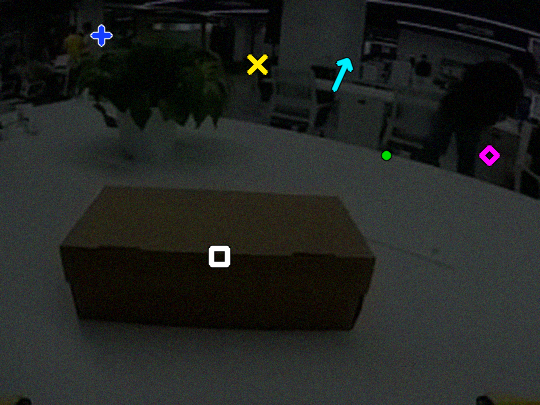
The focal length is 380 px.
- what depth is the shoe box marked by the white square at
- ~0.335 metres
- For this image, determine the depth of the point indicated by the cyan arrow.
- ~5.444 metres
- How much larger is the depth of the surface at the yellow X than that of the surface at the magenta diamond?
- ~3.128 metres
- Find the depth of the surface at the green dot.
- ~1.116 metres
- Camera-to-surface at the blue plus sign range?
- ~5.879 metres
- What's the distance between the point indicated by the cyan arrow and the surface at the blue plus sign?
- ~4.234 metres
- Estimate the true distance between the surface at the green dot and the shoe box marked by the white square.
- ~0.896 metres
